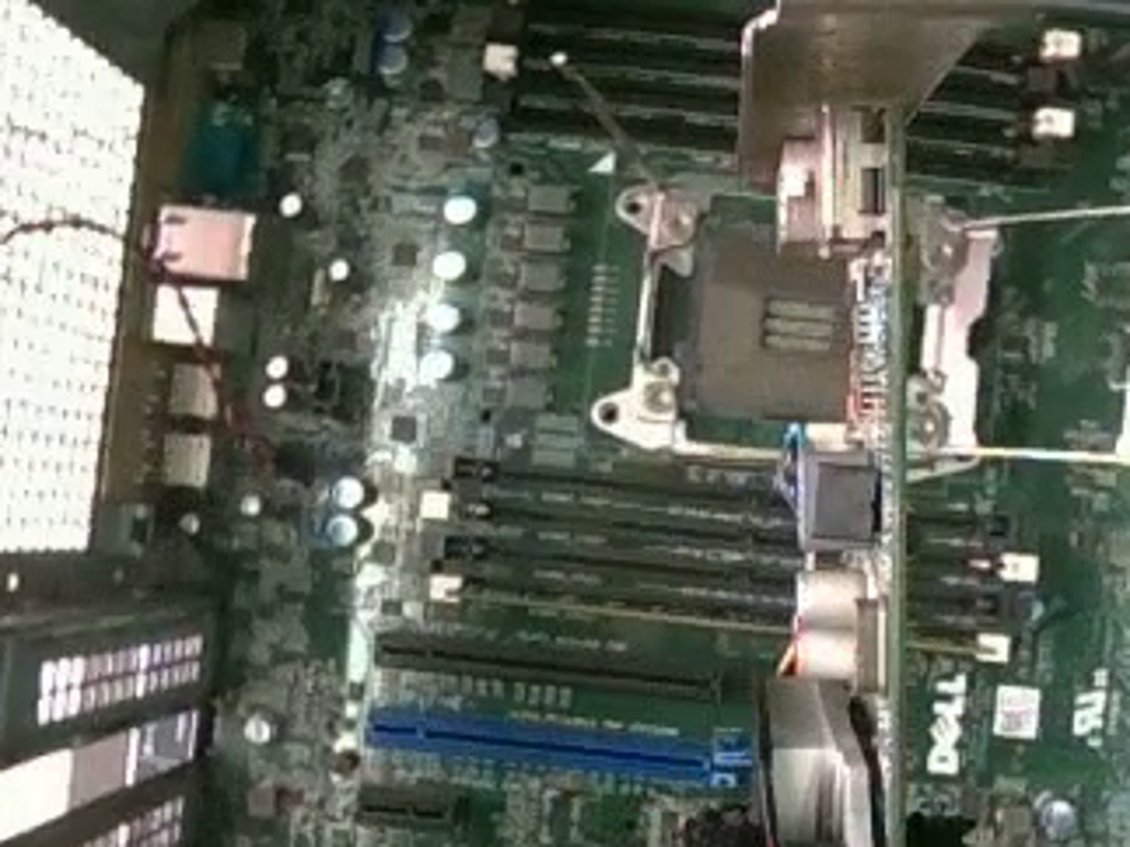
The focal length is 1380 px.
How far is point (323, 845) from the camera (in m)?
0.360
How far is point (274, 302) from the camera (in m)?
0.365
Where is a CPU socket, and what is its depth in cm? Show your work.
Pixel: (739, 323)
Edges: (713, 456), (743, 202)
Apparent span = √((743 − 713)² + (456 − 202)²) = 256 px
Physical span ≈ 6.8 cm
Distance from the camera = focal length × physical span / apparent span = 1380 × 6.8 / 256 = 36.7 cm
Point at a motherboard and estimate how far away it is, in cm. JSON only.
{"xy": [537, 376], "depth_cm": 36.5}
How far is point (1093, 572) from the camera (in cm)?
36.4
